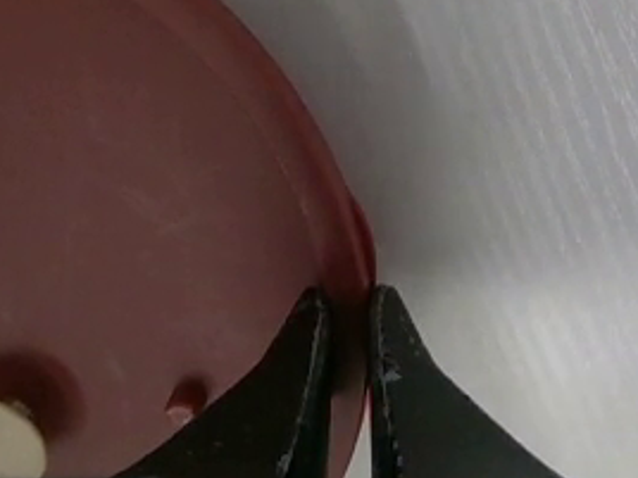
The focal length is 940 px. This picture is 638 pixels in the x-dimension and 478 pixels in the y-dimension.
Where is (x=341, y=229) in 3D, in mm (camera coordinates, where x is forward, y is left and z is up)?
(135, -3, 1)

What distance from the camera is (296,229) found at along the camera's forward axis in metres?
0.143

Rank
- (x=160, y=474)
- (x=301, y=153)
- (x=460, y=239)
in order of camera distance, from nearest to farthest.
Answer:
(x=160, y=474) < (x=301, y=153) < (x=460, y=239)

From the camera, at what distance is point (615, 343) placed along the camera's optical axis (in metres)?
0.154

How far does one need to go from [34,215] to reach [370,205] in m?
0.054

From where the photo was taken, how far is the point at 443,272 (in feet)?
0.512

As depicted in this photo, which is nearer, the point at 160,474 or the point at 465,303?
the point at 160,474

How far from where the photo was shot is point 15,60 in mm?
140

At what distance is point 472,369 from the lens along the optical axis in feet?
0.533

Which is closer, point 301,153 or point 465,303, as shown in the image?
point 301,153

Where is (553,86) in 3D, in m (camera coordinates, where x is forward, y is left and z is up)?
(0.139, -0.036, 0.023)

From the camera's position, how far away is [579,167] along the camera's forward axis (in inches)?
5.63

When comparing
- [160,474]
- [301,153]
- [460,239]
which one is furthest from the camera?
[460,239]

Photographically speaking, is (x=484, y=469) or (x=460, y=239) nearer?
(x=484, y=469)

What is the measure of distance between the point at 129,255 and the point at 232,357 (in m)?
0.023

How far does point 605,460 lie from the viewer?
0.539 feet

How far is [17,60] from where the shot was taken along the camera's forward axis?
0.140m

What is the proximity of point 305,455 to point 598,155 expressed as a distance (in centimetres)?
7.9

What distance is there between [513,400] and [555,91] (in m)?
0.056

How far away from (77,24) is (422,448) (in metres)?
0.083

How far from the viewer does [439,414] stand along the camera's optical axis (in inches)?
3.69

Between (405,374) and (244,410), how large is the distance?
0.065 ft

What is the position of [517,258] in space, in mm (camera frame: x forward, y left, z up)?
(152, -33, -3)
